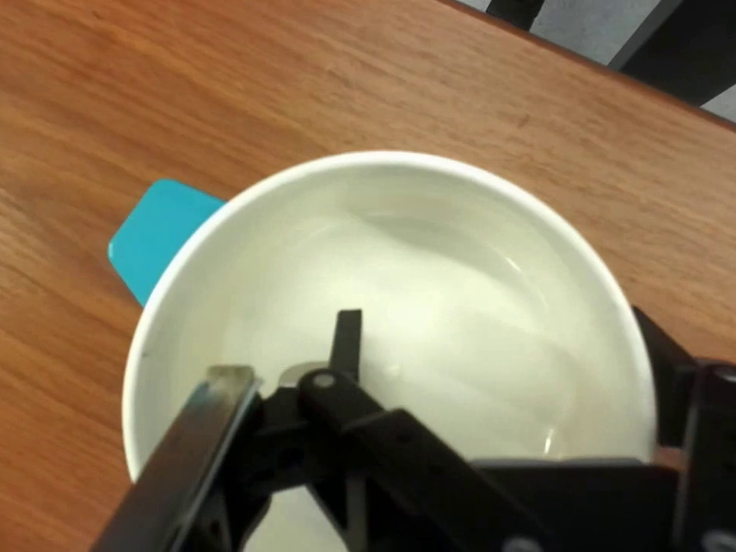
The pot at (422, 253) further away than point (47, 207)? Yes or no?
no
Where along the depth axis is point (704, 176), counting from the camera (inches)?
It's roughly 7.2 inches from the lens.
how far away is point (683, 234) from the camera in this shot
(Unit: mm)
That's 184 millimetres.
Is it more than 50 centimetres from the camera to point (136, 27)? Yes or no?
no
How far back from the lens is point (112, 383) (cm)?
The depth is 21.1 centimetres.
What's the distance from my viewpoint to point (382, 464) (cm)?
Somewhere near 8.6 centimetres.
